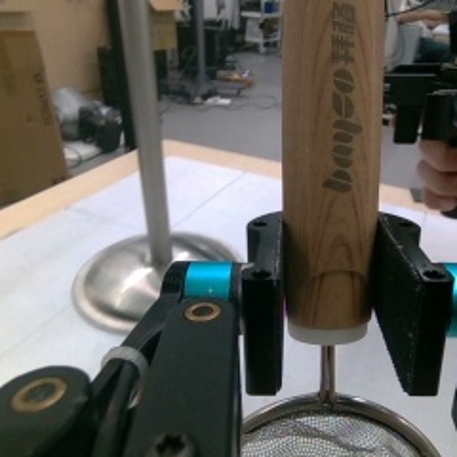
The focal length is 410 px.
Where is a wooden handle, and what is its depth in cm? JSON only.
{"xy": [332, 29], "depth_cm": 7.8}
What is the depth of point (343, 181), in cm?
8.2
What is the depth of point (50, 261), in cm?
38.1
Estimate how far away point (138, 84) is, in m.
0.285
